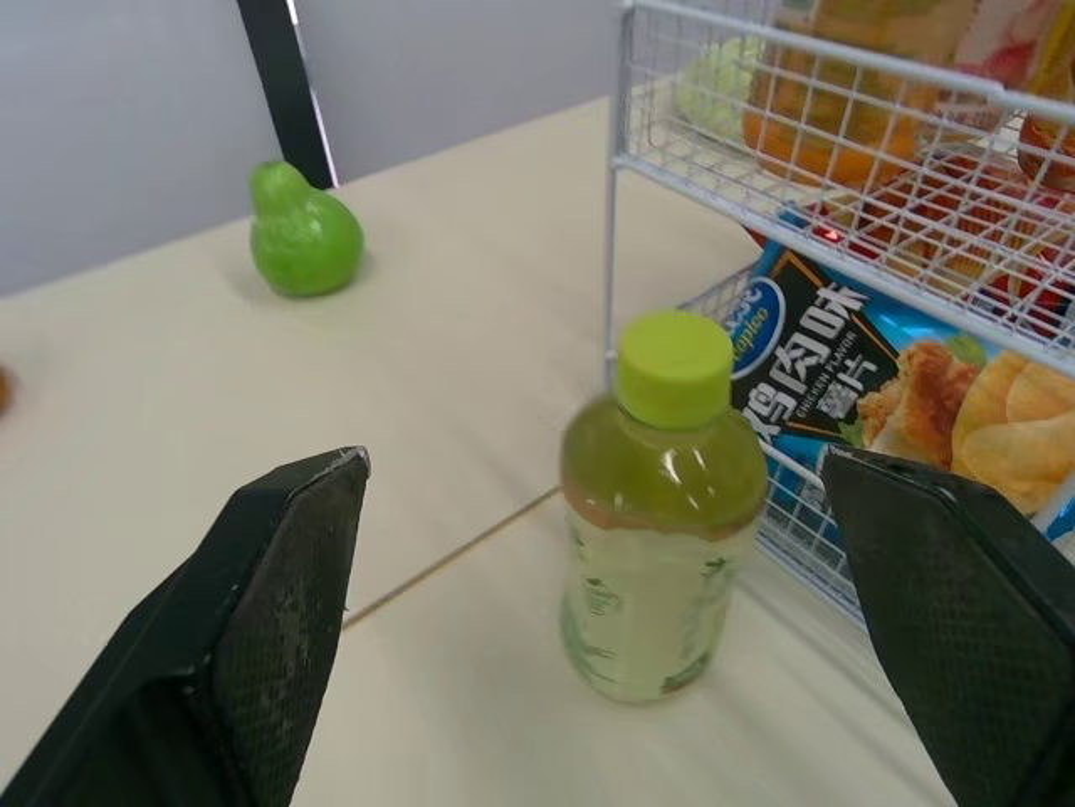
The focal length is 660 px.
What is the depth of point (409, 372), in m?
0.399
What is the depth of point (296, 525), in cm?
7.3
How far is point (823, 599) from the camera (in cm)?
27.9
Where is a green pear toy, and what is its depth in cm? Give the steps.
Position in the image: (308, 239)
Edge pixels: (307, 182), (307, 295)
Size in the image = 295 - 182 = 113 px
Physical size ≈ 7.5 cm
Depth = focal length · physical size / size in the image = 660 · 7.5 / 113 = 43.8 cm
